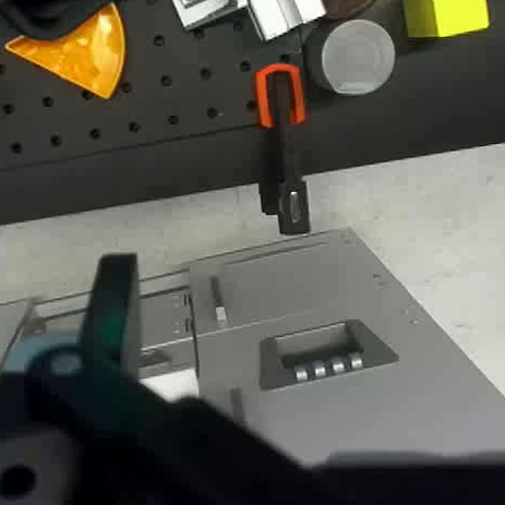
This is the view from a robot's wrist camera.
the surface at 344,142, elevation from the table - 0.000 meters
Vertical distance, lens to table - 0.514 meters
